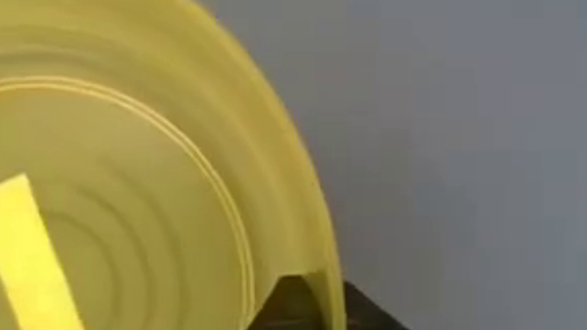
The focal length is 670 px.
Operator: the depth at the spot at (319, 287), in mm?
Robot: Approximately 96 mm
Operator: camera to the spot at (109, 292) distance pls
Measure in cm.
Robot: Approximately 12.9 cm
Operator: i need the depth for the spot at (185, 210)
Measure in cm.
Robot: Approximately 12.9 cm
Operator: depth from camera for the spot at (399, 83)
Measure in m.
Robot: Approximately 0.143 m
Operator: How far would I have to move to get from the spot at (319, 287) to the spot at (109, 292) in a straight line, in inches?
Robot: Approximately 2.1 in
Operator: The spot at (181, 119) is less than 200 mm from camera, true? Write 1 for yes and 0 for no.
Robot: 1
